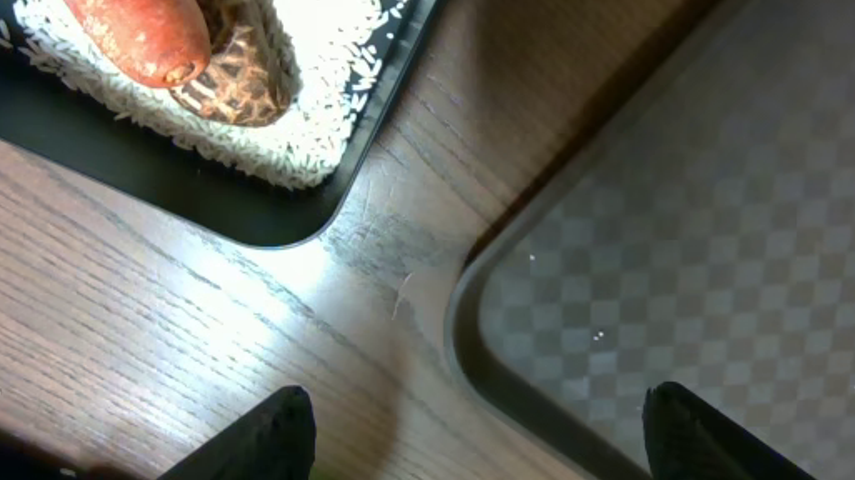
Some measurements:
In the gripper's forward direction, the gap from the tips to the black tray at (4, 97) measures 9.8 cm.
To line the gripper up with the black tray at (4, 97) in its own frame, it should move 15.1 cm left and 3.3 cm up.
